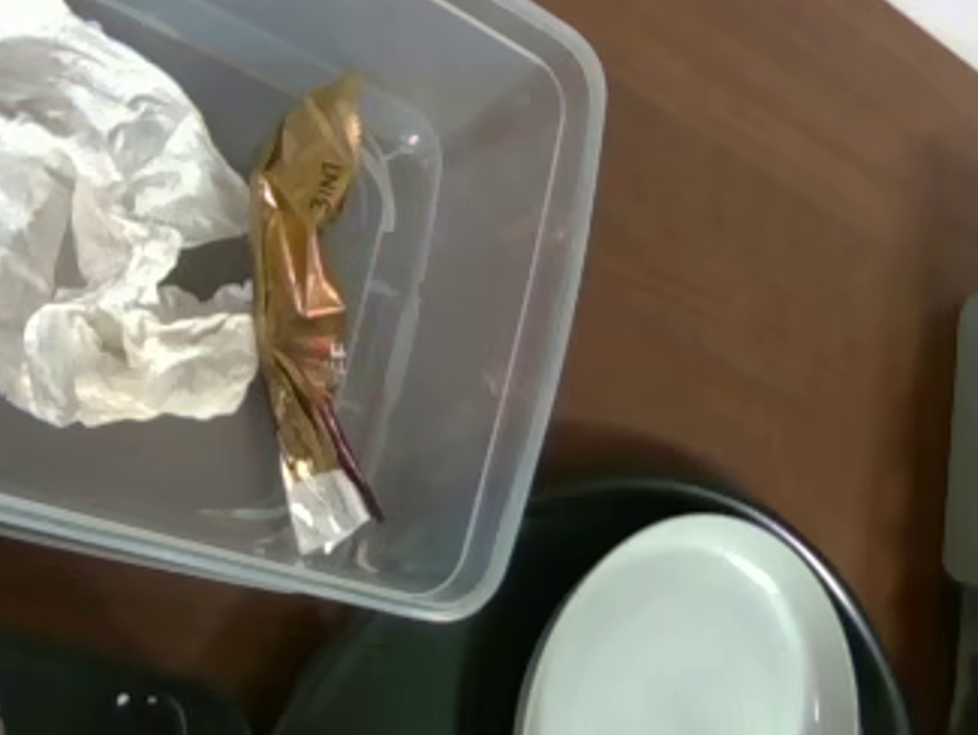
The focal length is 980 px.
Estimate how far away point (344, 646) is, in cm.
34.6
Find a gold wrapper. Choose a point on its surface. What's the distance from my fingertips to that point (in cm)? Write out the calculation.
Where the fingertips would meet: at (473, 713), depth ≈ 9.5 cm
Gold wrapper: at (305, 179), depth ≈ 32.8 cm
Forward = object depth − fingertip depth = 32.8 − 9.5 = 23.3 cm
Right of the fingertips ≈ -5.9 cm
Down from the fingertips ≈ -9.7 cm
Distance = √(forward² + right² + down²) = √(23.3² + (-5.9)² + (-9.7)²) = 25.9 cm
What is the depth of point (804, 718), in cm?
45.5
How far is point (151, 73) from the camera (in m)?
0.33
